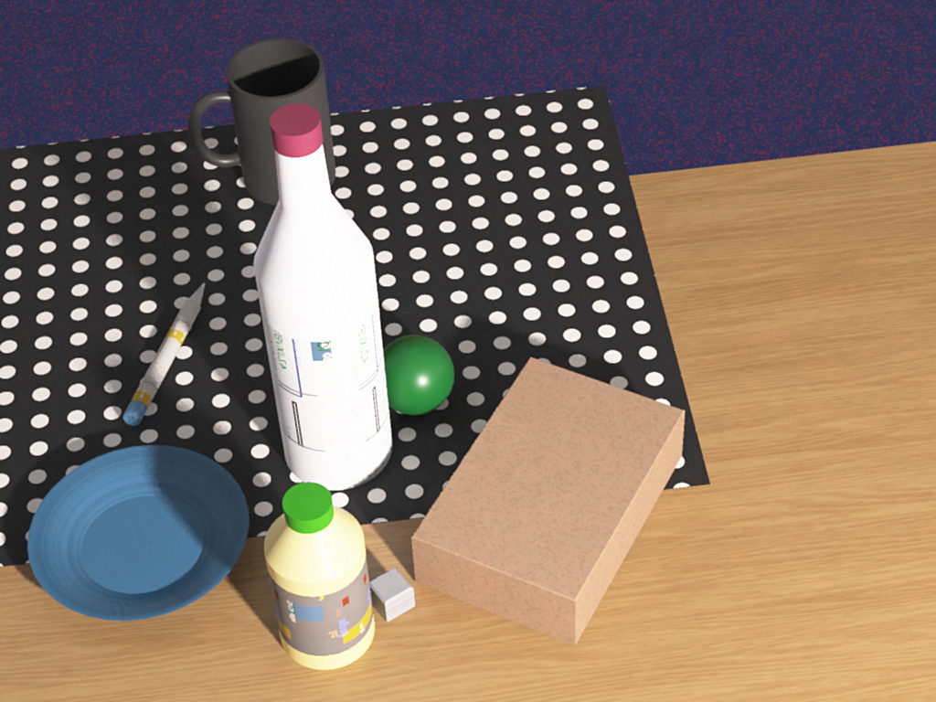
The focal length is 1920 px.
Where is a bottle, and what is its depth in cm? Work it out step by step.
Location: (321, 318)
Edges: (261, 305), (375, 287)
Apparent span = √((375 − 261)² + (305 − 287)²) = 115 px
Actual span ≈ 7.4 cm
Distance = focal length × actual span / apparent span = 1920 × 7.4 / 115 = 123.5 cm
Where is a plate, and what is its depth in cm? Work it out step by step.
Location: (138, 533)
Edges: (30, 560), (247, 505)
Apparent span = √((247 − 30)² + (560 − 505)²) = 224 px
Actual span ≈ 14.8 cm
Distance = focal length × actual span / apparent span = 1920 × 14.8 / 224 = 126.9 cm
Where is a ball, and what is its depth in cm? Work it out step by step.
Location: (417, 374)
Edges: (416, 335), (423, 413)
Apparent span = √((423 − 416)² + (413 − 335)²) = 78 px
Actual span ≈ 5.4 cm
Distance = focal length × actual span / apparent span = 1920 × 5.4 / 78 = 132.9 cm
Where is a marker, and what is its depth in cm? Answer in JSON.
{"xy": [164, 358], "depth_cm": 140.5}
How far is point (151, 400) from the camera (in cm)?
138.6
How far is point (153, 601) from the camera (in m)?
1.257
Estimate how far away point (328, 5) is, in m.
2.766
